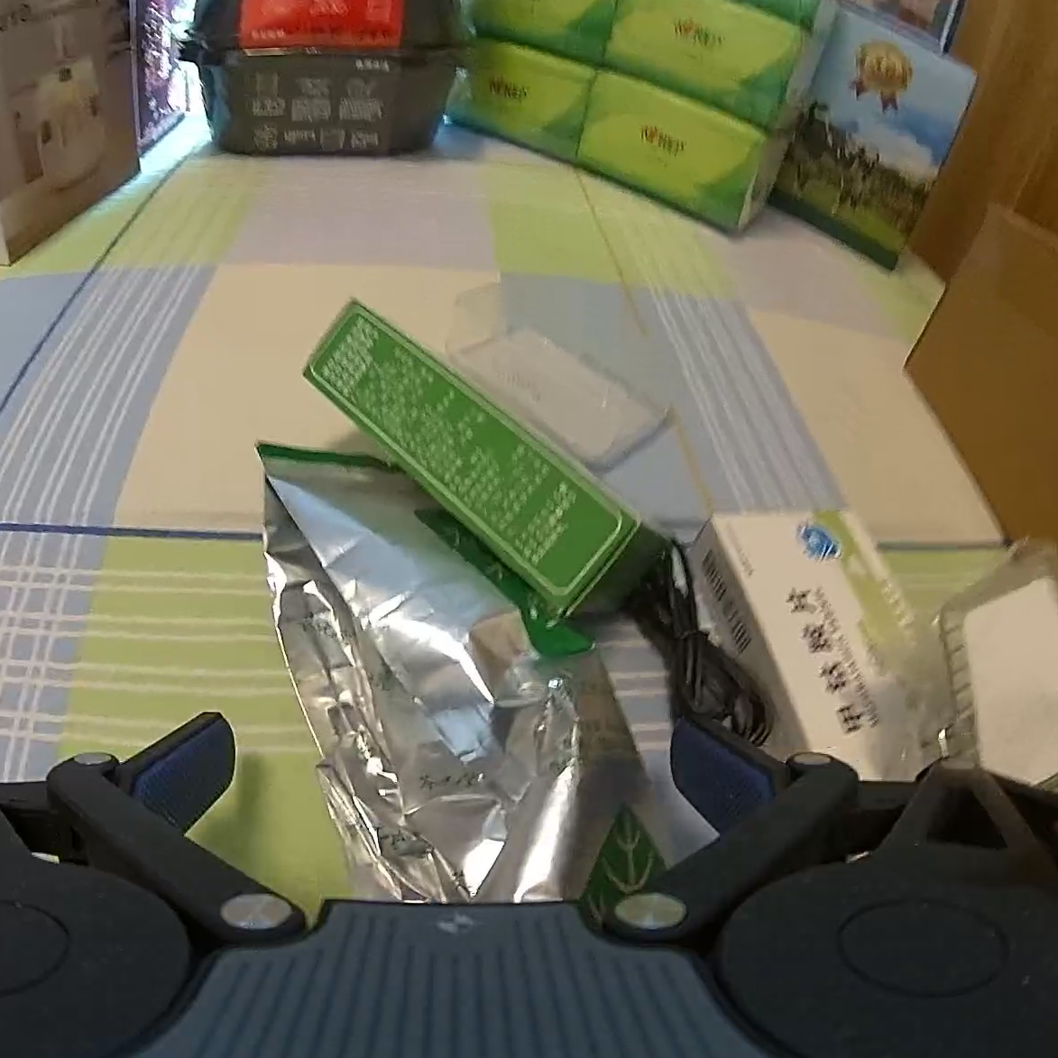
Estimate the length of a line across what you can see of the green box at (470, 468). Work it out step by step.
True span ≈ 2.9 cm
Edge pixels: (440, 504), (513, 419)
Apparent span = √((513 − 440)² + (504 − 419)²) = 112 px
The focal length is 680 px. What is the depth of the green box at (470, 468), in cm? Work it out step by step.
Depth = focal length × true span / apparent span = 680 × 2.9 / 112 = 17.6 cm
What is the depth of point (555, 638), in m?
0.158
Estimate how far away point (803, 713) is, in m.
0.169
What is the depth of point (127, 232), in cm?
32.1
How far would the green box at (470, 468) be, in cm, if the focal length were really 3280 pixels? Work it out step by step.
Depth = focal length × true span / apparent span = 3280 × 2.9 / 112 = 84.9 cm
